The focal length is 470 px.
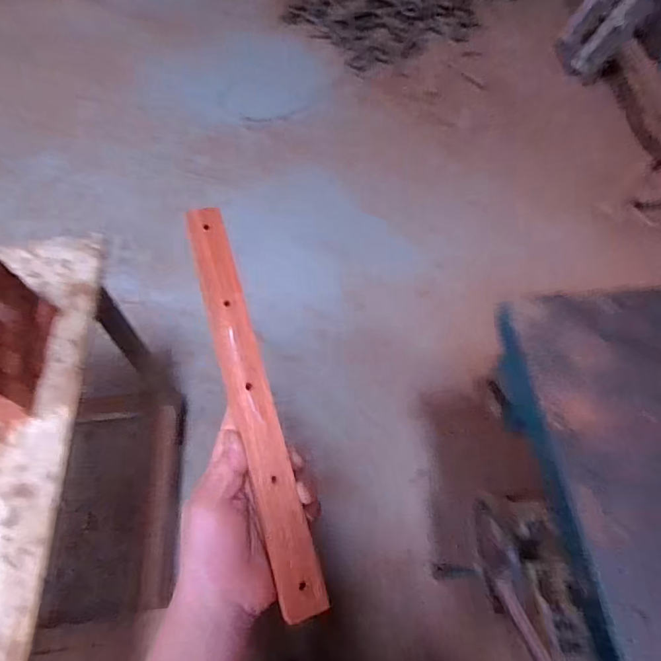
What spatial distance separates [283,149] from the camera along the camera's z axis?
2.005 m

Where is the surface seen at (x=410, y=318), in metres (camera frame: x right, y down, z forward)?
(0.272, -0.041, 1.603)

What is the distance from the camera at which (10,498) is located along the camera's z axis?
0.583 m

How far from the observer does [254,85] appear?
2.319 m

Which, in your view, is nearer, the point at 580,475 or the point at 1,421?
the point at 580,475

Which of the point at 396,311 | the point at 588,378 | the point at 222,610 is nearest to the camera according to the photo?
the point at 222,610

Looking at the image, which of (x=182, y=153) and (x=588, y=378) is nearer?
(x=588, y=378)

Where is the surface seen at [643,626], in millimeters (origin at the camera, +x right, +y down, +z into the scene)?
(310, 294, 469)

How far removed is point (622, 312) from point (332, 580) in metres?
1.014

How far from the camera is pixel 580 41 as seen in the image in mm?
2144

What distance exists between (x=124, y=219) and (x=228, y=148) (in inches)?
21.28

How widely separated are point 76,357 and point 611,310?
0.764 meters

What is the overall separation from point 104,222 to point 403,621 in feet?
5.848

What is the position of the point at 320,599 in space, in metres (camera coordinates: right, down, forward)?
(-0.007, 0.185, 0.325)

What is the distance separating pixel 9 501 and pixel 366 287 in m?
1.302

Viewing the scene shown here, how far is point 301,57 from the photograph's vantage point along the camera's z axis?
241.2 cm

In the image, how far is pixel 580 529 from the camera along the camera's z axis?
1.664 feet

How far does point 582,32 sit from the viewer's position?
6.932 ft

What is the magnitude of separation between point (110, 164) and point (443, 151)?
1.525m

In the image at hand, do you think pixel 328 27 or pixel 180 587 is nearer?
pixel 180 587

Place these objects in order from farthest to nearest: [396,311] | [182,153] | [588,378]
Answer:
[182,153]
[396,311]
[588,378]

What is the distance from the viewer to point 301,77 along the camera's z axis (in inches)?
93.13

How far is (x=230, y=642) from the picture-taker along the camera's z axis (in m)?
0.316
